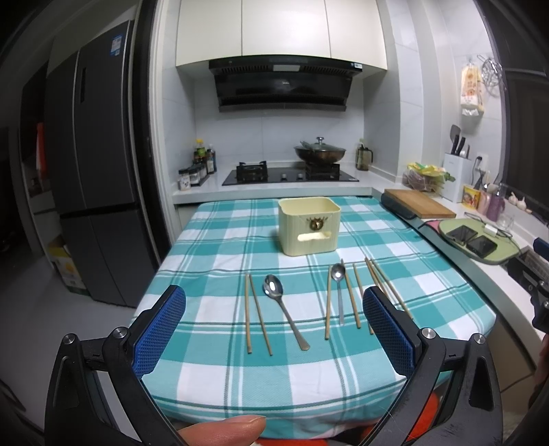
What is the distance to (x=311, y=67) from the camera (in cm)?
94.8

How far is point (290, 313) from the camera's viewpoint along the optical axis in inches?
15.60

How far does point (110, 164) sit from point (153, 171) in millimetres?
291

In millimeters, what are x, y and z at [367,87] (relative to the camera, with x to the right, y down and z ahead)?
(695, -1025, 1188)

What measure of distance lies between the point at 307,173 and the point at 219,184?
1.763 feet

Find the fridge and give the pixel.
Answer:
[85, 164]

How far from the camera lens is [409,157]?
1025mm

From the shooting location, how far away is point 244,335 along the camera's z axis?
0.34 metres

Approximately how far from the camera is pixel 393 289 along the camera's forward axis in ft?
1.39

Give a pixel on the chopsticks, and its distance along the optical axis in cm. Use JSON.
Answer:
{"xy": [377, 278], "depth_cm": 46.6}

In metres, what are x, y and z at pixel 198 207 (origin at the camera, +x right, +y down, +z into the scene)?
(-0.376, -0.102, 1.020)

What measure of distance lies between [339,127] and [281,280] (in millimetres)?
1349

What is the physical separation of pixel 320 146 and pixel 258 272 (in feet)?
3.11

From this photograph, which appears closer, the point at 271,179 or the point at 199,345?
the point at 199,345

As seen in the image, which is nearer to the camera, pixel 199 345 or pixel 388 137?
pixel 199 345

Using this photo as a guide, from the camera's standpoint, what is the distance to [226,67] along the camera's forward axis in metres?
0.90

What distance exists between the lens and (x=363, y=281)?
18.34 inches

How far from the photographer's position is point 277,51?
0.85 meters

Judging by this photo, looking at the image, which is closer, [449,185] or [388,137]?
[449,185]
